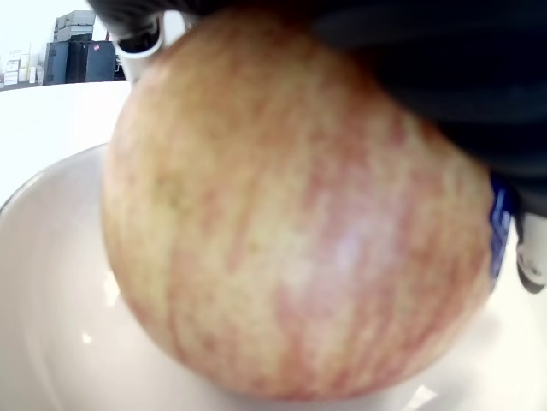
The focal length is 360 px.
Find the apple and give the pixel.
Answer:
(291, 223)

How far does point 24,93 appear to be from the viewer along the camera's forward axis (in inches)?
14.77
